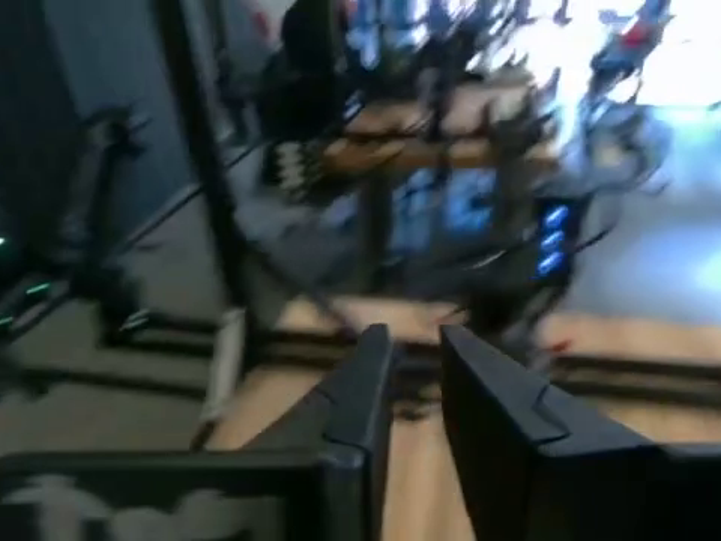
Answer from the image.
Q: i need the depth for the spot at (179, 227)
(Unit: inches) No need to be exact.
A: 110 in
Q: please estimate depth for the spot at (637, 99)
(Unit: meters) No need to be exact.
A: 3.42 m
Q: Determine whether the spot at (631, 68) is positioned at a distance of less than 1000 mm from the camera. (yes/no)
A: no
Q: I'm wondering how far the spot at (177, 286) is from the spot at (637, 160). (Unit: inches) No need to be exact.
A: 117 in
